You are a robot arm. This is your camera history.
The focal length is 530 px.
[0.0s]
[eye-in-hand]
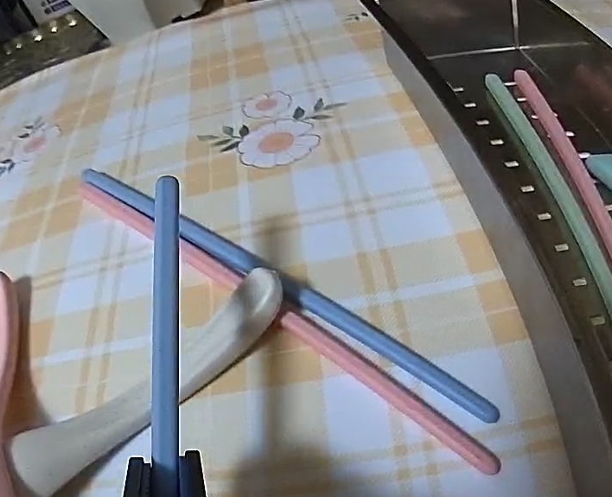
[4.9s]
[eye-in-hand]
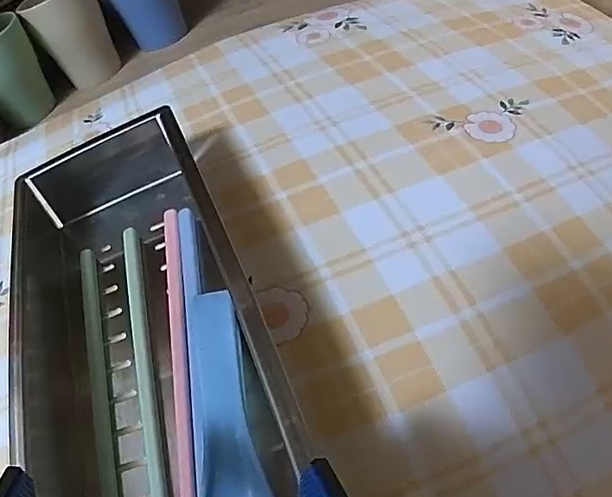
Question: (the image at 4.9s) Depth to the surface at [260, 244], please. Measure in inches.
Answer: It's roughly 10.0 inches from the lens.

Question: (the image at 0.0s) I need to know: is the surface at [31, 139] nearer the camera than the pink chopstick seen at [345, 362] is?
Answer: Nope.

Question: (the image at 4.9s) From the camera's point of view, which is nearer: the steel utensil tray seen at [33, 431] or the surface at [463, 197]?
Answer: The steel utensil tray seen at [33, 431] is closest.

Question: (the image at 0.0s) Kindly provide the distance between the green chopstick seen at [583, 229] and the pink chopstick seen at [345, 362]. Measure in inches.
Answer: Around 4.0 inches, point to point.

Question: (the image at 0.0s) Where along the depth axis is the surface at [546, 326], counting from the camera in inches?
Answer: 5.3 inches.

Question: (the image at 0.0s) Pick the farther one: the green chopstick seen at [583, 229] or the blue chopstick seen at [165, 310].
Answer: the green chopstick

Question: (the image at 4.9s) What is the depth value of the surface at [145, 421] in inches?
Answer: 7.5 inches.

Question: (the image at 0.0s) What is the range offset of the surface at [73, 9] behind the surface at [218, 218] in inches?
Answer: Around 16.4 inches deeper.

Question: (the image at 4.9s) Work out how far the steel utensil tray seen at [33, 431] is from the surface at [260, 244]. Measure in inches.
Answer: They're about 5.3 inches apart.

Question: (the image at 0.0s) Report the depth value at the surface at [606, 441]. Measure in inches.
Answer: It's about 3.6 inches away.

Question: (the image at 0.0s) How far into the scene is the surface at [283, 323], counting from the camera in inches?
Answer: The surface at [283, 323] sits about 6.9 inches away.

